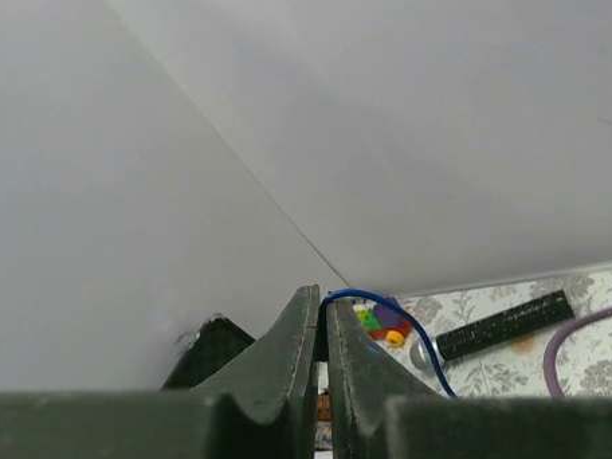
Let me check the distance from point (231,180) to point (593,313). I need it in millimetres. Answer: 583 millimetres
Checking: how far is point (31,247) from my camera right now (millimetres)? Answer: 661 millimetres
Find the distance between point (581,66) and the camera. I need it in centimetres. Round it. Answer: 58 centimetres
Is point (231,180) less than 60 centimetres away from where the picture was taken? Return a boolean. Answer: false
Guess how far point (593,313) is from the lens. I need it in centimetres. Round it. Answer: 65 centimetres
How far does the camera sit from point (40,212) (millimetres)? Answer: 675 millimetres
